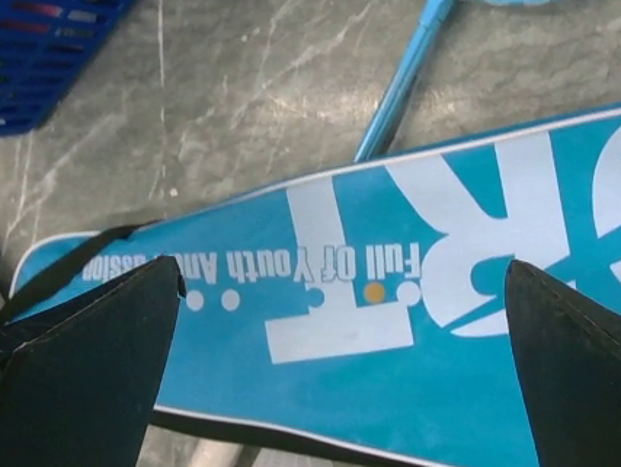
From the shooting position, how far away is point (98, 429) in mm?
110

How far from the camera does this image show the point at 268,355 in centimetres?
33.6

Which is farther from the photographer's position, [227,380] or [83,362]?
[227,380]

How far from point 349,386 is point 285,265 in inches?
3.00

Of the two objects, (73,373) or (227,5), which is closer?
(73,373)

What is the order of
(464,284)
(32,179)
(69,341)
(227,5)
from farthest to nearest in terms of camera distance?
(32,179), (227,5), (464,284), (69,341)

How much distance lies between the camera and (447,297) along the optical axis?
0.303 metres

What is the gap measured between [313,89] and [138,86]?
5.56 inches

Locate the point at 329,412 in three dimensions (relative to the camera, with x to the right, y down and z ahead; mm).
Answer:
(11, 100, 326)

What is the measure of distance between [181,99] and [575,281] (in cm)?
28.6

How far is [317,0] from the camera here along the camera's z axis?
0.355 metres

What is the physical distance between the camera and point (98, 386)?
0.110m

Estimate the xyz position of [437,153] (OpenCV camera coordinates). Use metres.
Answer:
(0.066, -0.042, 0.292)

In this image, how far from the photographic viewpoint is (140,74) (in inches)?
16.61

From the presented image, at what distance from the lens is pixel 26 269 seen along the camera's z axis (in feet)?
1.391

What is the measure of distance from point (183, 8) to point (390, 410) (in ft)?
0.983

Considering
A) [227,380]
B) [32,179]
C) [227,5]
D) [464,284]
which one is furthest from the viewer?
[32,179]

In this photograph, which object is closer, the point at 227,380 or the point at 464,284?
the point at 464,284

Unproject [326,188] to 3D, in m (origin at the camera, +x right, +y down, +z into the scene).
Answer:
(0.009, -0.025, 0.315)

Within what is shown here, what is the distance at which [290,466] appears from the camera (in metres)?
0.356

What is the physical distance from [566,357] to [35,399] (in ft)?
0.291

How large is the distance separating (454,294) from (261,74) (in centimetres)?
19.3

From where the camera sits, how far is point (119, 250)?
1.219ft
